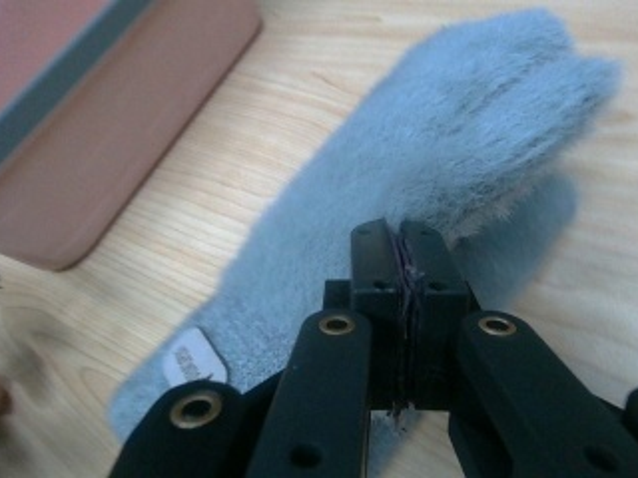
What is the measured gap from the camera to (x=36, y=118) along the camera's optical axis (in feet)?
0.744

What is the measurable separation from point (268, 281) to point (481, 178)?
0.093 metres

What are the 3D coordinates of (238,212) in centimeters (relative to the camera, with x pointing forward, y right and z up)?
(25.5, -4.6, 1.6)

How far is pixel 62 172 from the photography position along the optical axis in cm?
24.8

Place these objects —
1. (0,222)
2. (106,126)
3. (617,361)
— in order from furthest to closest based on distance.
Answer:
1. (106,126)
2. (0,222)
3. (617,361)

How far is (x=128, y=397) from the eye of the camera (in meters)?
0.203

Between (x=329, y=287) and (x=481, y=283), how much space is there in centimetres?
11.0

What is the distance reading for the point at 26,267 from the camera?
0.295 metres

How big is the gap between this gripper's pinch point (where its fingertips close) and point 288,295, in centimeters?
7.0

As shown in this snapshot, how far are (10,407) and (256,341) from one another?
162 mm

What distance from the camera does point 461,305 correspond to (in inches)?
3.01

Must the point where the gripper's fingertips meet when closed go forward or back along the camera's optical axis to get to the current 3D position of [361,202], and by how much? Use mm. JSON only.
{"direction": "forward", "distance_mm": 56}

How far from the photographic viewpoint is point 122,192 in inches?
11.17

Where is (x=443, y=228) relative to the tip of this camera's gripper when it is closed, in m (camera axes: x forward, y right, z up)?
(0.037, 0.027, 0.010)

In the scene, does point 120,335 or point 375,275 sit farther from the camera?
point 120,335

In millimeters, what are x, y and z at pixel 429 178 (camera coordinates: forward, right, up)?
(153, 40, 22)

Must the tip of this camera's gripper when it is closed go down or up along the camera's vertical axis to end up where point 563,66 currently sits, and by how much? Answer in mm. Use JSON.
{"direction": "up", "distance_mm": 68}

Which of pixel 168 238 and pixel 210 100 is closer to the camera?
pixel 168 238

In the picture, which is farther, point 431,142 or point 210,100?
point 210,100

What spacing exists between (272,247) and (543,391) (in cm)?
14.1

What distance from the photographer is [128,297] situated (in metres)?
0.251

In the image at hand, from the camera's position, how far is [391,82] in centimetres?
18.7

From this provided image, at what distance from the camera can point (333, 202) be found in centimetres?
17.6

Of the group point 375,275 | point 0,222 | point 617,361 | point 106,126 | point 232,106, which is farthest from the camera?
point 232,106

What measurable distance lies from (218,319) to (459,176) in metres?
0.117

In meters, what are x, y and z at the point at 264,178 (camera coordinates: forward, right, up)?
(0.261, -0.032, 0.036)

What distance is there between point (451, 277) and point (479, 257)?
0.115 m
